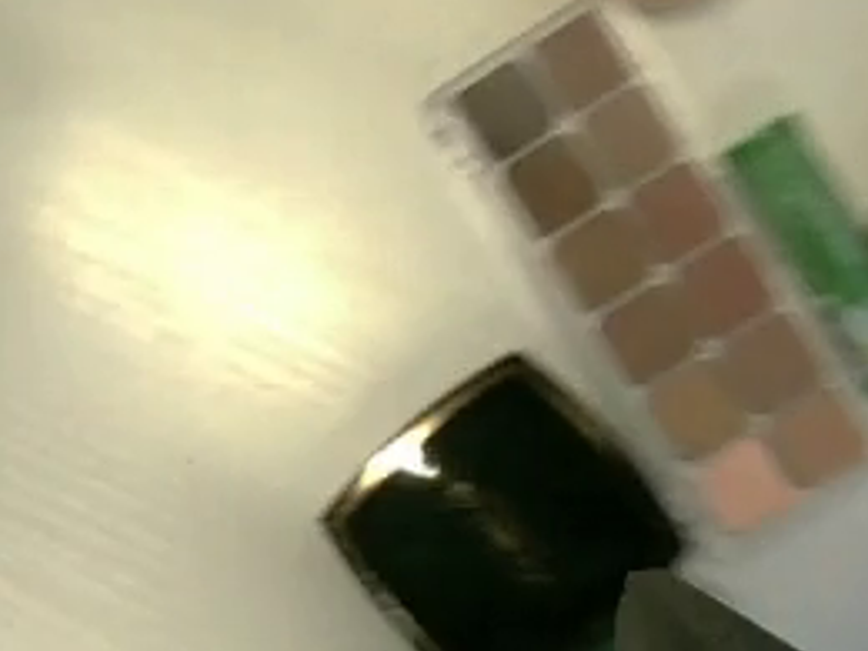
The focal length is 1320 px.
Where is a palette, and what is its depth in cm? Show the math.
Pixel: (649, 252)
Edge pixels: (513, 45), (800, 504)
Span in the image = √((800 − 513)² + (504 − 45)²) = 541 px
Physical span ≈ 12.8 cm
Depth = focal length × physical span ÷ span in the image = 1320 × 12.8 ÷ 541 = 31.2 cm
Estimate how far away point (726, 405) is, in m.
0.310
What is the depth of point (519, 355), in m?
0.310
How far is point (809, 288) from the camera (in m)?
0.301
